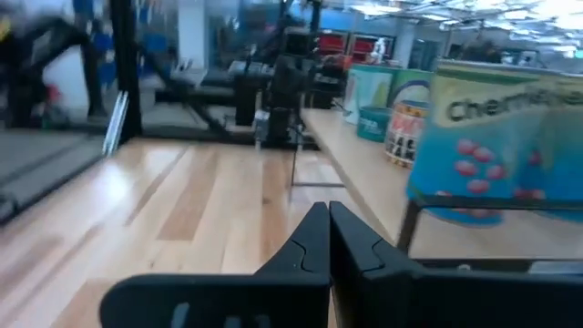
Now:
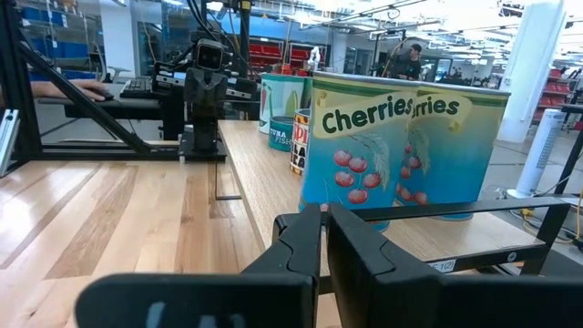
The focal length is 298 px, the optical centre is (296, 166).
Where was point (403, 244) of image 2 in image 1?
[520, 241]
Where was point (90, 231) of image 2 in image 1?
[186, 204]
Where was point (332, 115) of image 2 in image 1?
[460, 103]
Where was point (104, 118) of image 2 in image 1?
[194, 104]
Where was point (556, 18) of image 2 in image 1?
out of view
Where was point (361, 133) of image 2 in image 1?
[492, 122]
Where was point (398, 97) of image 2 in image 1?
[537, 86]
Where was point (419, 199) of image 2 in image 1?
[535, 195]
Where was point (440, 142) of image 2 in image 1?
[568, 137]
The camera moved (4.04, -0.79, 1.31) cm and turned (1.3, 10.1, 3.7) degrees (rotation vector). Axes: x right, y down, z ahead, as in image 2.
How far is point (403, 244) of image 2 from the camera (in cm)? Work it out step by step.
Match in image 1: (520, 241)
Lens distortion: small
Without the rotation = (520, 241) rotated by (-1.3, -10.1, -3.7) degrees = (452, 228)
Shift in x = 452 - 403 = 49 px
Pixels from centre = 452 - 296 = 156 px
Depth = (focal length × move right - pixels from centre × move ahead) / shift = (298 × 4.04 - 156 × 1.31) / 49 = (1203.92 - 204.36) / 49 = 999.56 / 49 = 20.4 cm
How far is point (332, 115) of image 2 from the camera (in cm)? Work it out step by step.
Match in image 1: (460, 103)
Lens distortion: small
Without the rotation = (460, 103) rotated by (-1.3, -10.1, -3.7) degrees = (393, 106)
Shift in x = 393 - 332 = 61 px
Pixels from centre = 393 - 296 = 97 px
Depth = (focal length × move right - pixels from centre × move ahead) / shift = (298 × 4.04 - 97 × 1.31) / 61 = (1203.92 - 127.07) / 61 = 1076.85 / 61 = 17.7 cm
